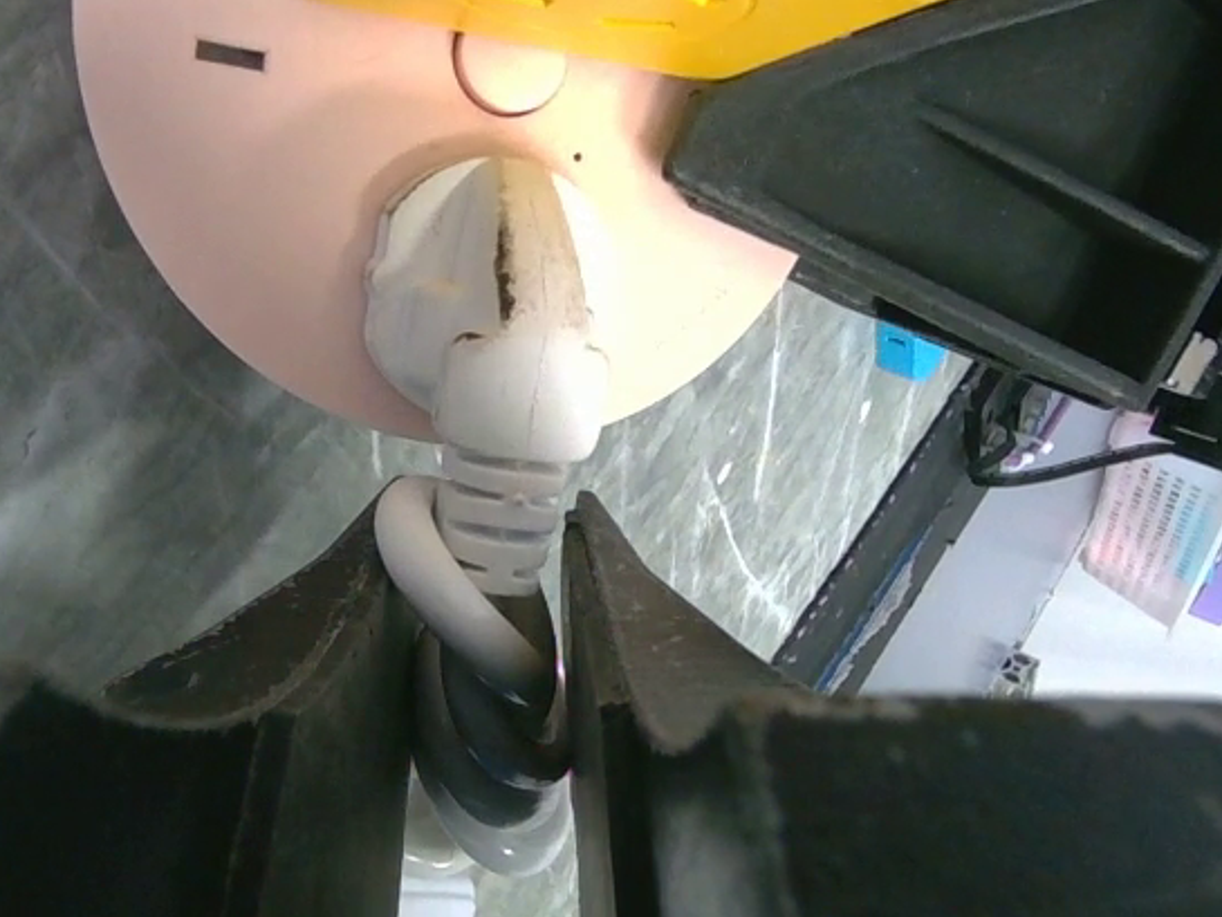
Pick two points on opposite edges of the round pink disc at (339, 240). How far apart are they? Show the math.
Actual size ≈ 5.0 cm
Endpoints: (262, 372), (452, 49)
Apparent size = √((452 - 262)² + (372 - 49)²) = 375 px
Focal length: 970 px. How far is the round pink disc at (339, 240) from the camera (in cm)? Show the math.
Distance from the camera = focal length · actual size / apparent size = 970 · 5.0 / 375 = 12.9 cm
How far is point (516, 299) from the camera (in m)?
0.11
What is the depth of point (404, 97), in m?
0.13
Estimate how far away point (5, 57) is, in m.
0.12
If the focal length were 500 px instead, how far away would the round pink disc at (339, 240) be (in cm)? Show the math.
Distance from the camera = focal length · actual size / apparent size = 500 · 5.0 / 375 = 6.7 cm
